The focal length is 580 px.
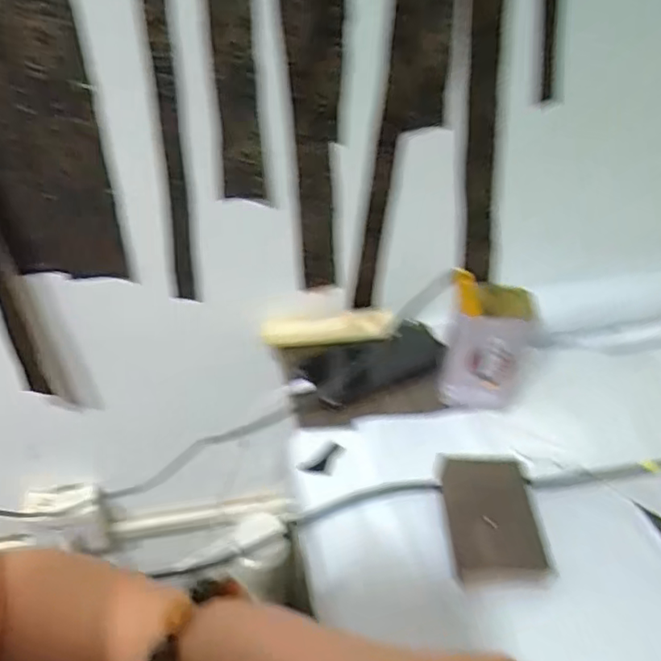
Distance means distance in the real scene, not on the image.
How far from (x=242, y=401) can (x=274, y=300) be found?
0.151m

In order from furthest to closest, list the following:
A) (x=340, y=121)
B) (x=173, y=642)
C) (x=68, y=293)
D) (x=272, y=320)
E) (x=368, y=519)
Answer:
(x=272, y=320)
(x=68, y=293)
(x=340, y=121)
(x=368, y=519)
(x=173, y=642)

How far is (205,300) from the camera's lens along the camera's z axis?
0.658 m

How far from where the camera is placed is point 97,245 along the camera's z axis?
1.902 feet

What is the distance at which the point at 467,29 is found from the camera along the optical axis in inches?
20.31

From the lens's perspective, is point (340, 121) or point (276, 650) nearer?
point (276, 650)

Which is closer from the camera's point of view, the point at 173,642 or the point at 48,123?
the point at 173,642

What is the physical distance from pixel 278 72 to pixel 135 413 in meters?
0.439

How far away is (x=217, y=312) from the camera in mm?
661

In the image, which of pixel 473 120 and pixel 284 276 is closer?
pixel 473 120

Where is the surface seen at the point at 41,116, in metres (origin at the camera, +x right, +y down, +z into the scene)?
(-0.252, -0.187, 0.505)

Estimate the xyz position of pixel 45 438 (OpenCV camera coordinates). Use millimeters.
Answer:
(-348, 132, 706)

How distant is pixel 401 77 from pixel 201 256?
0.275 metres

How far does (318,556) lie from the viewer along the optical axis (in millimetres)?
467

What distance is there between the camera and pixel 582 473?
20.51 inches

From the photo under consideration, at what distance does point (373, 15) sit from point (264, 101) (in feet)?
0.386

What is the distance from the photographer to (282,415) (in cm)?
57.4

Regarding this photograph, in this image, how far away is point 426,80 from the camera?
0.547m

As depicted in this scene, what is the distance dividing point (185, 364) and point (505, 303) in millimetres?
374

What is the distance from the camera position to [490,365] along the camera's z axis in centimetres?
55.3

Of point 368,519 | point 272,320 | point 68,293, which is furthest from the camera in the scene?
point 272,320

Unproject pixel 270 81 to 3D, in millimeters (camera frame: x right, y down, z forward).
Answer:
(-52, -217, 503)

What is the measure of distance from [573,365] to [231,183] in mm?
418
